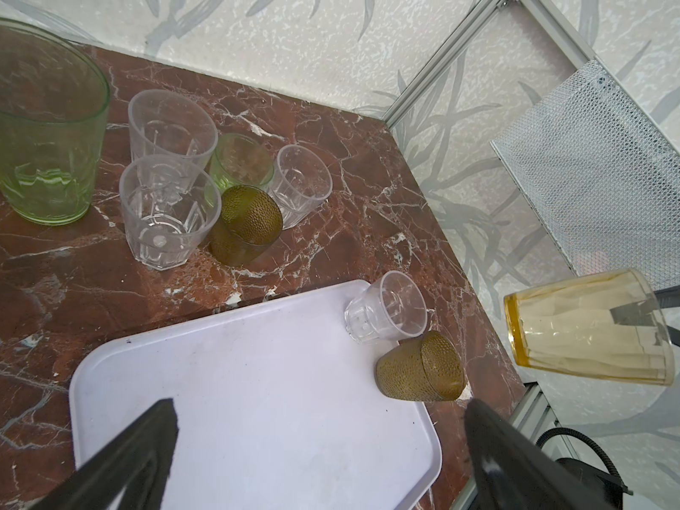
Operator: wrist view, how much up or down to line the jaws with the tray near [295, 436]?
Robot: Target offset 8.7 in down.
Operator: how far left or right do the fingers have to go to be in line with the marble near [28, 293]
Robot: Probably 10.0 in to the left.
Operator: How far do I shift left or right to line up with the tray?
Robot: Best guess: 1.1 in to the left.
Operator: Find the depth of the tray.
Robot: Roughly 12.4 in.
